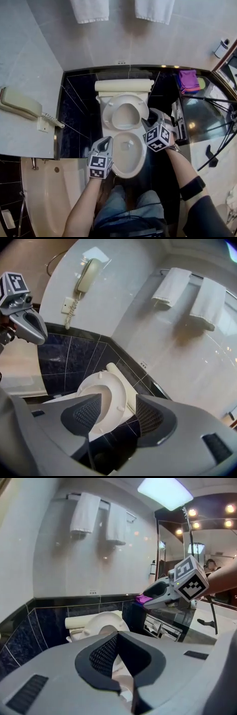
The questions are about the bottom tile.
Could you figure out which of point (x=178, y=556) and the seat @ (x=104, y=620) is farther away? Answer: point (x=178, y=556)
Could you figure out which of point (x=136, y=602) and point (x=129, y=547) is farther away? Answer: point (x=136, y=602)
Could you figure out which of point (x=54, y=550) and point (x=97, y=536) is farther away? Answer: point (x=97, y=536)
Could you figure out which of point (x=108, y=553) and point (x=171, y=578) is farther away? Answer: point (x=108, y=553)
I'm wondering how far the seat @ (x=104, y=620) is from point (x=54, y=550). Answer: approx. 52.2cm
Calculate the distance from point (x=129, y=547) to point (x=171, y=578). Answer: approx. 57.5cm
